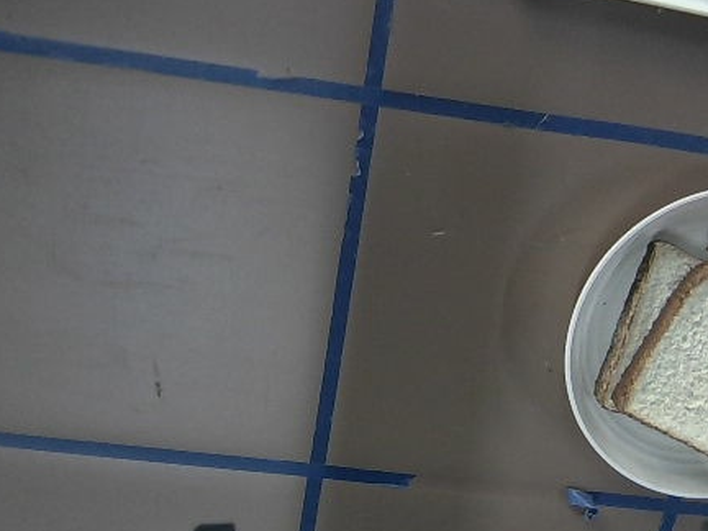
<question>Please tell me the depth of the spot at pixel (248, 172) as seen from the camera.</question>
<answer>443 mm.</answer>
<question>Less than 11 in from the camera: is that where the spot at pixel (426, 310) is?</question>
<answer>No.</answer>
